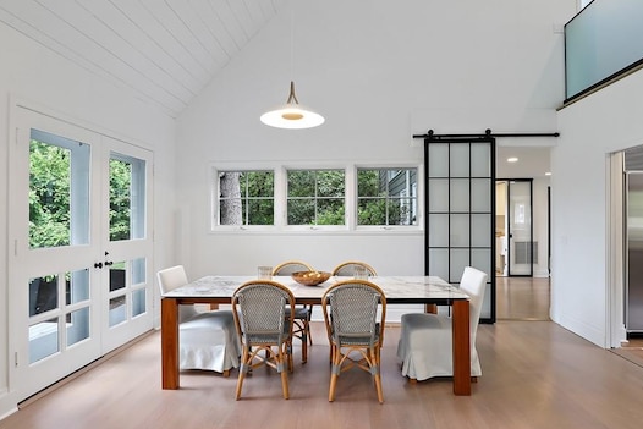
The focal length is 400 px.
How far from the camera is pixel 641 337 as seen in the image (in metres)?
4.06

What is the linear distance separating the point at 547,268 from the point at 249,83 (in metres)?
6.97

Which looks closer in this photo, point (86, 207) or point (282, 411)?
point (282, 411)

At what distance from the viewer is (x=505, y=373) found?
3.17 metres

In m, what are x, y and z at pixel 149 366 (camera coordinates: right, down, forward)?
(-1.47, 1.30, 3.42)

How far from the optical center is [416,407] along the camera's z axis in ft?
8.53

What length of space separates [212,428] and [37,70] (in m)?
2.73

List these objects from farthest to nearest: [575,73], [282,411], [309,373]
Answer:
[575,73]
[309,373]
[282,411]

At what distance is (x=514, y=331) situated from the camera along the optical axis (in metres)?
4.36

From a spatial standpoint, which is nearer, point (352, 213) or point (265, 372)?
point (265, 372)

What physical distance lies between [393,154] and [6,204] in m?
3.75

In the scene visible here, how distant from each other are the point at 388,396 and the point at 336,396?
0.36 metres

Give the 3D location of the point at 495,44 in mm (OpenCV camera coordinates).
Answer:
(2117, -2064, 4748)

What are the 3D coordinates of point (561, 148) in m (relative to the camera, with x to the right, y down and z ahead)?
(2.82, -0.78, 4.59)

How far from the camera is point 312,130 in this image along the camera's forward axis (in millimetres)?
4914

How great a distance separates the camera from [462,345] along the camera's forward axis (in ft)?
9.15

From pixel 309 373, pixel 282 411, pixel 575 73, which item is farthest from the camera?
pixel 575 73

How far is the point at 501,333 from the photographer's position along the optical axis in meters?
4.32

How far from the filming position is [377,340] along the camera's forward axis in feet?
9.14

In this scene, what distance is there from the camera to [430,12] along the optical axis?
4784mm

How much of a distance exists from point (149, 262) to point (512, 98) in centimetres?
467

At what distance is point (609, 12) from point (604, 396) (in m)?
3.50

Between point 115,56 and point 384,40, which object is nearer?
point 115,56
